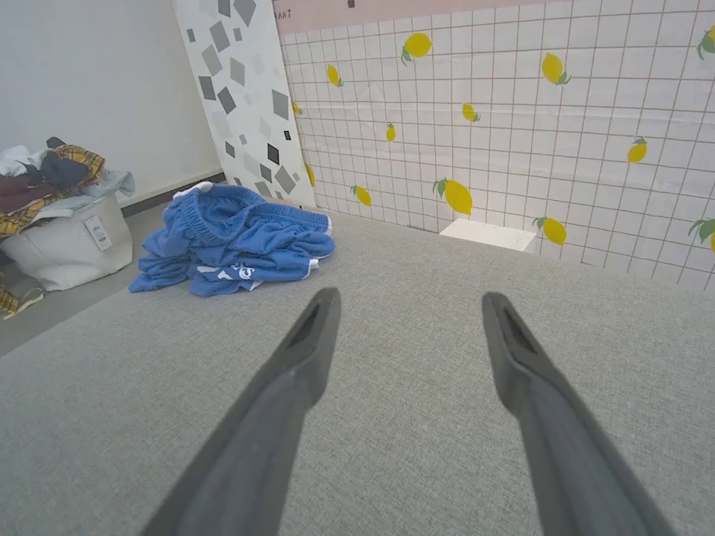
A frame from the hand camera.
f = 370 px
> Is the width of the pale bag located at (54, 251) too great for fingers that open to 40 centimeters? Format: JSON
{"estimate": false}
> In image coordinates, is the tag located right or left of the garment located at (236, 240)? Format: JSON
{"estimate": "left"}
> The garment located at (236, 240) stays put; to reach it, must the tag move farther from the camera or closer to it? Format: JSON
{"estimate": "closer"}
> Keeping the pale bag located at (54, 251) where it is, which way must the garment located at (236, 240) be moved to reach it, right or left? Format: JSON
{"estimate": "left"}
